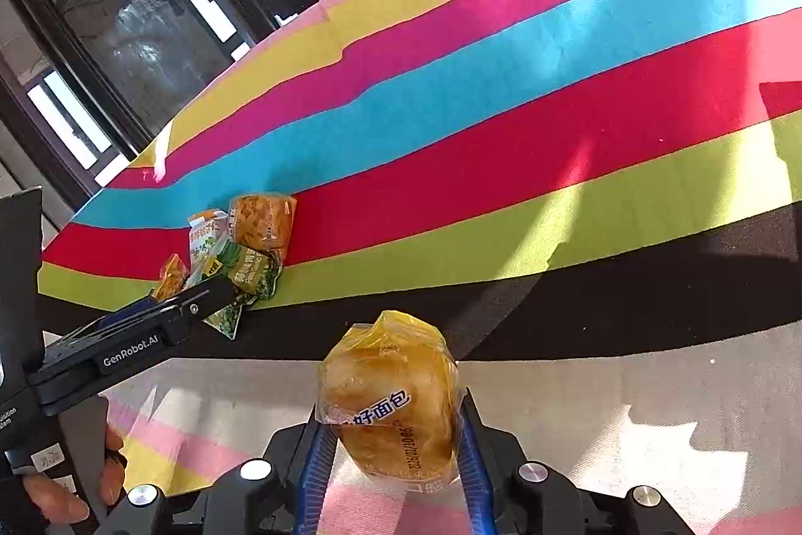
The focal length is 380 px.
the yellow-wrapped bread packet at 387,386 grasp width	3.8 cm
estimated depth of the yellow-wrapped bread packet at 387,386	9.3 cm
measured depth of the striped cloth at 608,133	15.5 cm
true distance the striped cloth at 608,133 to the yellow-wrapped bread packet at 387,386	16.3 cm
